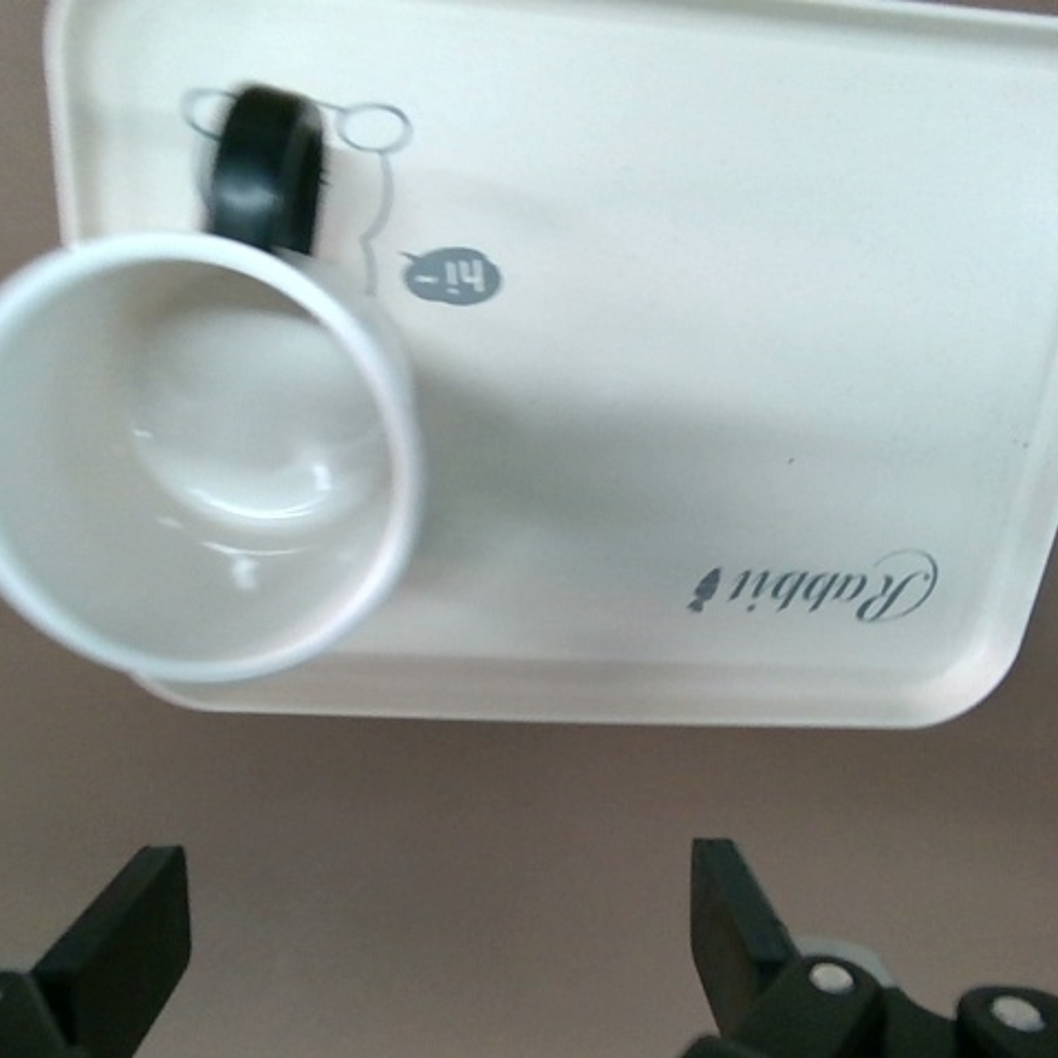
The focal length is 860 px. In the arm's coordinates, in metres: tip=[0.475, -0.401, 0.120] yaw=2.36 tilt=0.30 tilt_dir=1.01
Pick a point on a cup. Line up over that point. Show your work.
Cup: pixel (179, 450)
Spot straight below the gripper: (439, 592)
Error right in the picture ≈ -0.075 m
Error up in the picture ≈ 0.050 m
Picture right, in the arm's axes = (cos(yaw), sin(yaw)) = (cos(2.36), sin(2.36)) = (-0.710, 0.704)
Picture up, in the arm's axes = (-sin(yaw), cos(yaw)) = (-0.704, -0.710)
Move = error right * picture right + error up * picture up = -0.075 * (-0.710, 0.704) + 0.050 * (-0.704, -0.710) = (0.018, -0.088) m
New position = tip + move = (0.475, -0.401) + (0.018, -0.088) = (0.493, -0.489) m
Length of the move = sqrt(0.018^2 + (-0.088)^2) = 0.090 m
Lined up before moving (within 0.02 m)? 0.090 >= 0.02, so no
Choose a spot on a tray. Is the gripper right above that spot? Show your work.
Tray: pixel (752, 285)
Spot straight below the gripper: (439, 592)
Error right in the picture ≈ 0.097 m
Error up in the picture ≈ 0.094 m
Picture right, in the arm's axes = (cos(yaw), sin(yaw)) = (cos(2.36), sin(2.36)) = (-0.710, 0.704)
Picture up, in the arm's axes = (-sin(yaw), cos(yaw)) = (-0.704, -0.710)
Move = error right * picture right + error up * picture up = 0.097 * (-0.710, 0.704) + 0.094 * (-0.704, -0.710) = (-0.135, 0.002) m
New position = tip + move = (0.475, -0.401) + (-0.135, 0.002) = (0.340, -0.399) m
Length of the move = sqrt((-0.135)^2 + 0.002^2) = 0.135 m
Lined up (within 0.02 m)? 0.135 >= 0.02, so no
